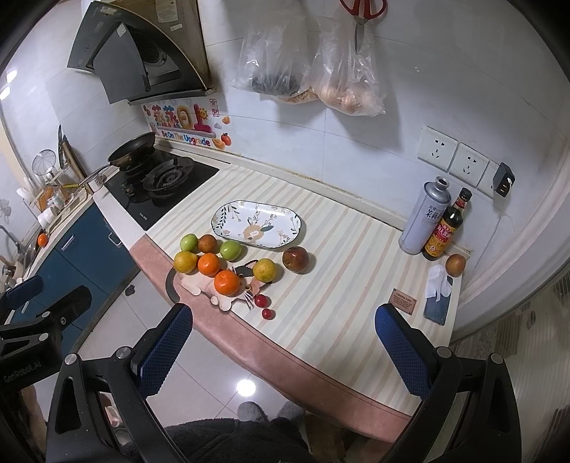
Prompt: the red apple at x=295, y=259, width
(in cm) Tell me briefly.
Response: It measures about 7.0 cm.

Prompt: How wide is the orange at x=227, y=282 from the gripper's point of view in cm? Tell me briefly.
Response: Best guess: 6.4 cm.

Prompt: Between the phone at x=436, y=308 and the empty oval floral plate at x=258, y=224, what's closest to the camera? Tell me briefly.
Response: That would be the phone.

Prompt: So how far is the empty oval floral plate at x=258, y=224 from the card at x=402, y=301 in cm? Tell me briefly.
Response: roughly 47.3 cm

